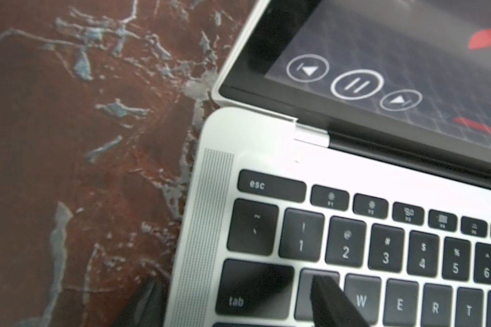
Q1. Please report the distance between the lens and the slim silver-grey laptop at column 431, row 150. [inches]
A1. It's 4.3in away.

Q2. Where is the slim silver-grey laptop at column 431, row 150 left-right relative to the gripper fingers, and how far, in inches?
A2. Approximately 2.8in to the right.

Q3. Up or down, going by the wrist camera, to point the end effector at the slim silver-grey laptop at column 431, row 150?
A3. Go up.

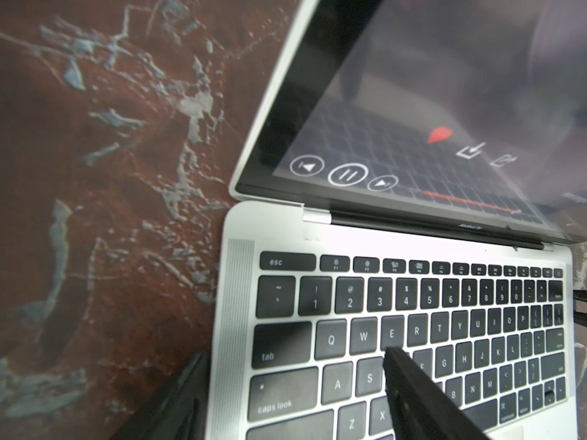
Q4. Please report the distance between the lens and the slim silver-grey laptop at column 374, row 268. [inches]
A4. It's 4.9in away.

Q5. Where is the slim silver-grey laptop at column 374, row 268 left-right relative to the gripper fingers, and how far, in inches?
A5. Approximately 1.6in to the right.

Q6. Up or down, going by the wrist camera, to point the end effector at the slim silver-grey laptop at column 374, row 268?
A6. Go up.

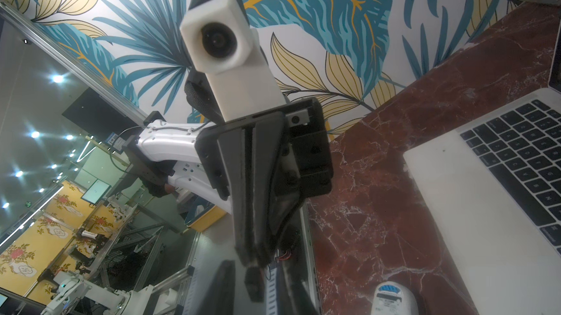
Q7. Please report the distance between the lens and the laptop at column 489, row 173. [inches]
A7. It's 12.9in away.

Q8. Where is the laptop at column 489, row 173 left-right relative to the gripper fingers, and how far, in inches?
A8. Approximately 13.9in to the right.

